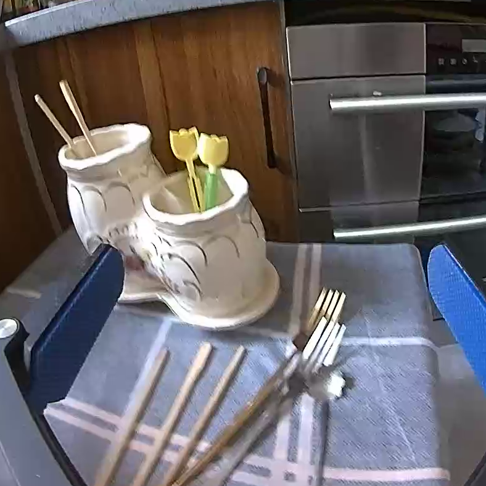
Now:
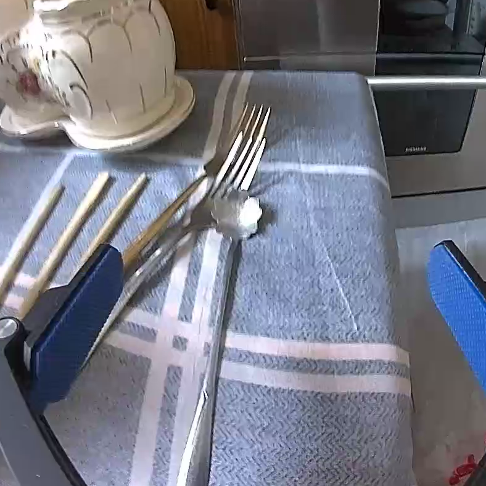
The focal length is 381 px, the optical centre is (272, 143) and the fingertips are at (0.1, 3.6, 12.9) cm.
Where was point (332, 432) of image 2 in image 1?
out of view
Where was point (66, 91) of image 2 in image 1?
[179, 284]
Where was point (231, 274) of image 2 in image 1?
[324, 427]
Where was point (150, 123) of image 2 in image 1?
[246, 304]
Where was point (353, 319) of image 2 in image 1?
[412, 454]
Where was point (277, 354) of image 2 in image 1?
[360, 479]
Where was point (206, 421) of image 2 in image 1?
out of view
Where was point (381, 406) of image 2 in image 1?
out of view
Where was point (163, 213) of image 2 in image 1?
[267, 383]
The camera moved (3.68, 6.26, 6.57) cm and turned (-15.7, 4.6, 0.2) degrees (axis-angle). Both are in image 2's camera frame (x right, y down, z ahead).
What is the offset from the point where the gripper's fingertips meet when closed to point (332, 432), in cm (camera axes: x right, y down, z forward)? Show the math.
In image 1: out of view, so can't triangulate
Depth ≈ 11.3 cm
Right of the camera ≈ 2.3 cm
Down from the camera ≈ 11.0 cm
Offset = (right, down, depth) − fingertips = (2.3, 11.0, 11.3) − (0.1, 3.6, 12.9) = (2.2, 7.4, -1.6) cm
Between the fingers? no
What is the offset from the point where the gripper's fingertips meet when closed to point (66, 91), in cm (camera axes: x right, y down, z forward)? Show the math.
In image 1: (179, 284)
Lens distortion: too large to triangulate
Depth ≈ 20.9 cm
Right of the camera ≈ -12.7 cm
Down from the camera ≈ -3.2 cm
Offset = (right, down, depth) − fingertips = (-12.7, -3.2, 20.9) − (0.1, 3.6, 12.9) = (-12.8, -6.8, 8.0) cm
Between the fingers? no
